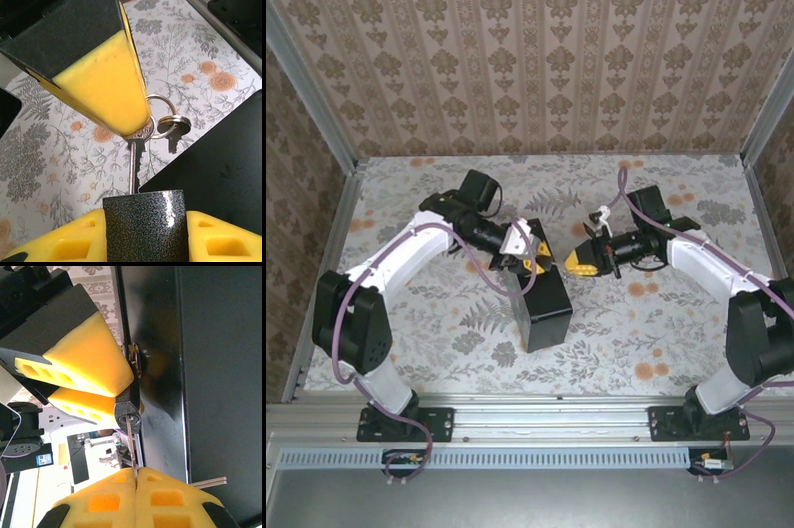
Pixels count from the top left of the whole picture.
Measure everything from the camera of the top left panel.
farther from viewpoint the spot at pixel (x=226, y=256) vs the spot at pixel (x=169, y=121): the spot at pixel (x=169, y=121)
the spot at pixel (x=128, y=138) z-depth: 10.8 cm
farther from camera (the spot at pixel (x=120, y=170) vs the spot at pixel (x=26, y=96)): the spot at pixel (x=26, y=96)
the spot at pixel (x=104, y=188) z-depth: 32.9 cm
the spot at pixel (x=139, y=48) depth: 47.3 cm
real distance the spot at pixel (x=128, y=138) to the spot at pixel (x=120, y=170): 23.6 cm
